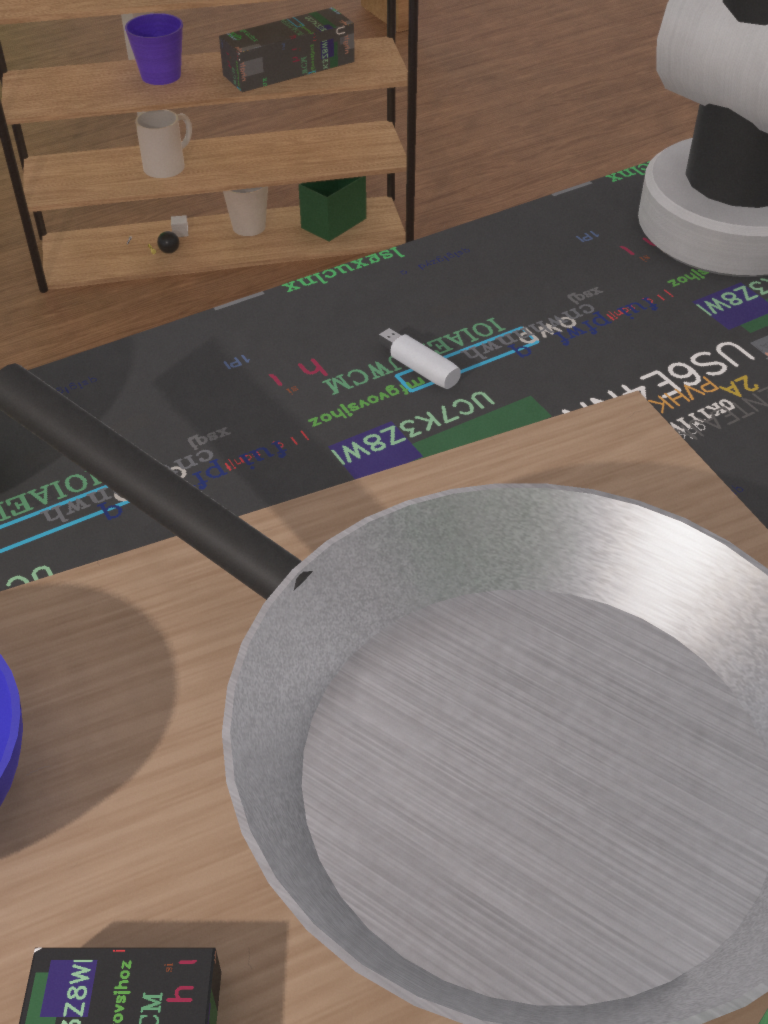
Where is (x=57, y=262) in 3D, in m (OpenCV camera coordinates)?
(-0.586, -0.448, 2.100)

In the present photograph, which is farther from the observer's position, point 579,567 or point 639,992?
point 579,567

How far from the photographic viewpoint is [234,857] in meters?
0.442

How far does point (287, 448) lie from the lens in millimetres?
600

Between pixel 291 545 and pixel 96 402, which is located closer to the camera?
pixel 291 545

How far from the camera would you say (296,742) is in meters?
0.467

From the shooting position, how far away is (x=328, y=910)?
401 mm

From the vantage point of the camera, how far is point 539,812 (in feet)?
1.477

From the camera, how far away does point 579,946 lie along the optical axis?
0.414 meters

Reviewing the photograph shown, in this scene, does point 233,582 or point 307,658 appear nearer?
point 307,658

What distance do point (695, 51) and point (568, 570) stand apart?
1.047 feet

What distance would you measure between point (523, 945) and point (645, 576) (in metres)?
0.172

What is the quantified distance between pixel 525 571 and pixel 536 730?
80 millimetres

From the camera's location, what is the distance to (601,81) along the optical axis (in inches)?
102.46

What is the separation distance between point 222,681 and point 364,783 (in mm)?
80

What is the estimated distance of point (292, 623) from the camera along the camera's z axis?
1.567 ft

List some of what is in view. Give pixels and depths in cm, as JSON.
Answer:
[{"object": "plug", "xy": [421, 359], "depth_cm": 63.2}]

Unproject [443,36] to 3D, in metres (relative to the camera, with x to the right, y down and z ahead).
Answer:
(0.141, -1.123, 2.763)
